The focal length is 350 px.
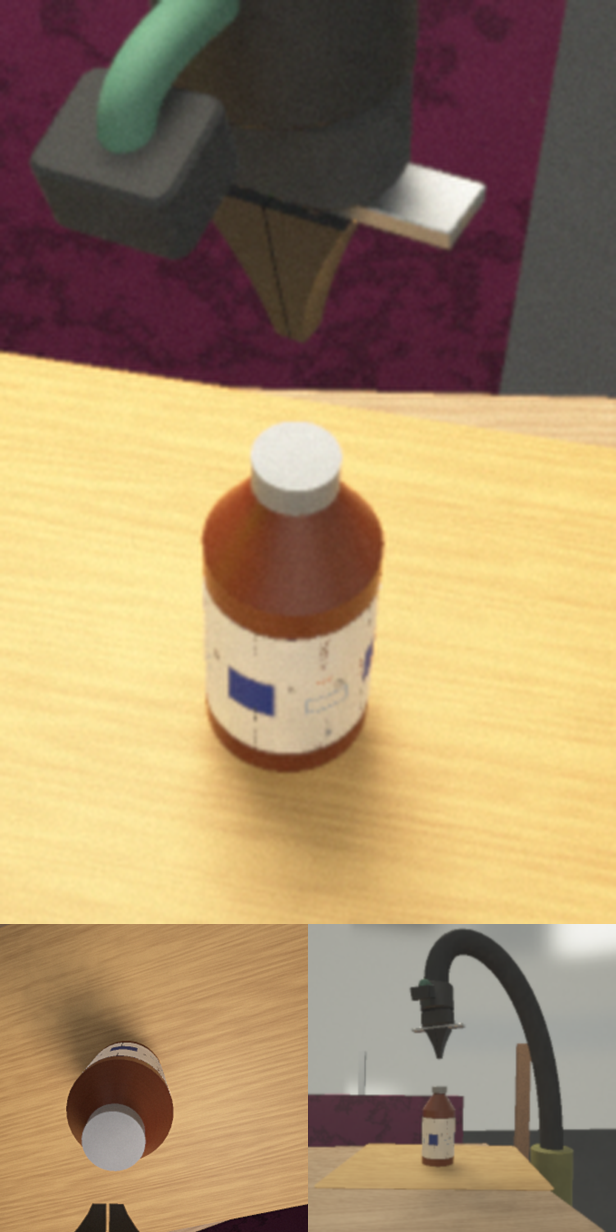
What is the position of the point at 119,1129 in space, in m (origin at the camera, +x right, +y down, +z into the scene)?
(-0.016, 0.024, 0.162)

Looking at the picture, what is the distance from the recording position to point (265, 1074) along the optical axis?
0.316 m

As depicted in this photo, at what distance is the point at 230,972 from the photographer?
0.298 m

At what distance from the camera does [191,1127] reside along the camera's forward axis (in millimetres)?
324

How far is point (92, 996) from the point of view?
297mm

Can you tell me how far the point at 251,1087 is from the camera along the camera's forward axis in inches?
12.52

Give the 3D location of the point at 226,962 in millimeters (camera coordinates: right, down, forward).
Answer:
(57, -91, 297)

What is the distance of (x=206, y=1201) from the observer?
0.339m

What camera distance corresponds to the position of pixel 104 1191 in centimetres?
33.4

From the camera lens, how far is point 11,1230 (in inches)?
13.38

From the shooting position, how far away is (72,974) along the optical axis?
0.961 feet
